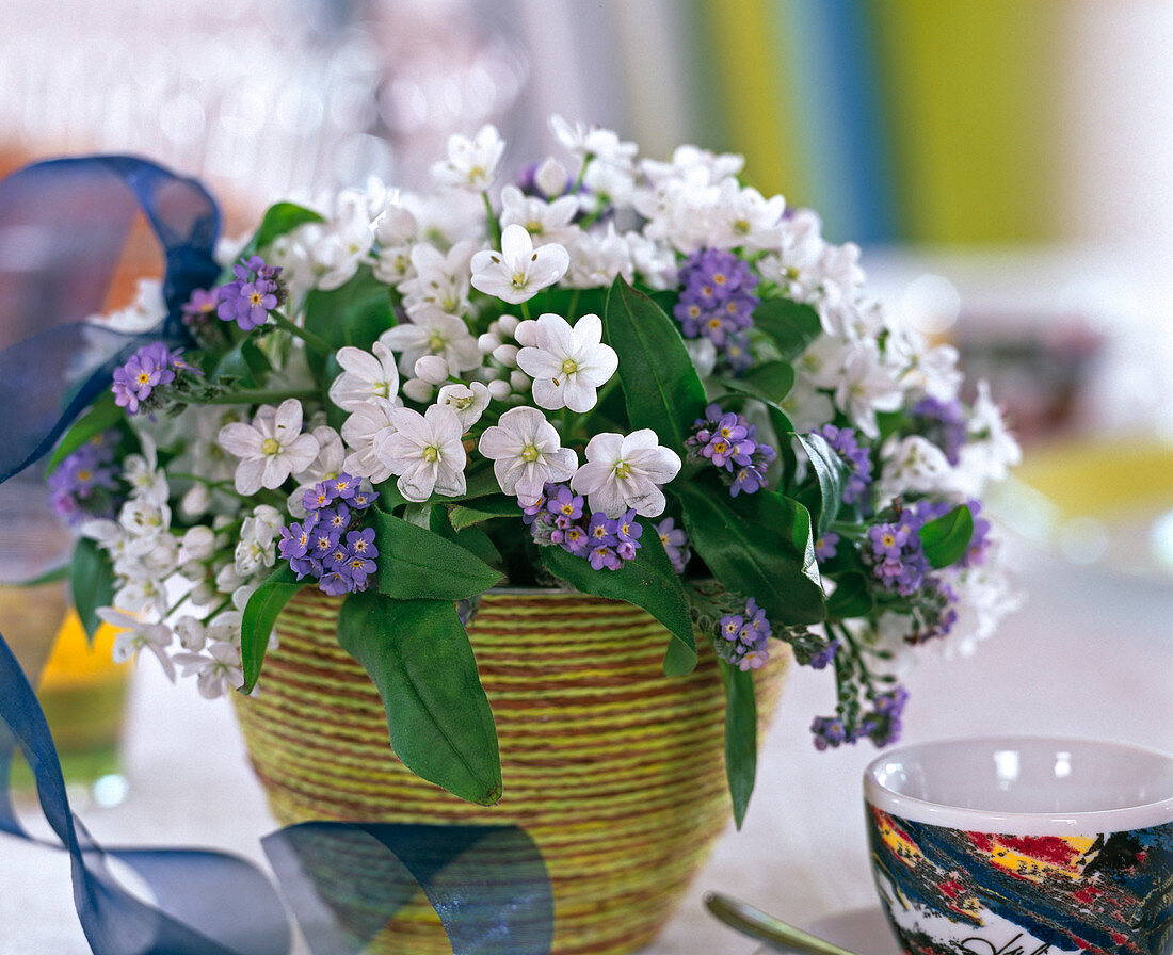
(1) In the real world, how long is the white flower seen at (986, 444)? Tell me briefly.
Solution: 0.026 m.
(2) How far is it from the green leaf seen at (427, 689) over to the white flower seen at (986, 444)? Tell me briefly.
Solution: Straight line: 0.165 m.
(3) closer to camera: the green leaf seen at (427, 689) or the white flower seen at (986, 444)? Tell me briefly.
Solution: It looks like the green leaf is nearer.
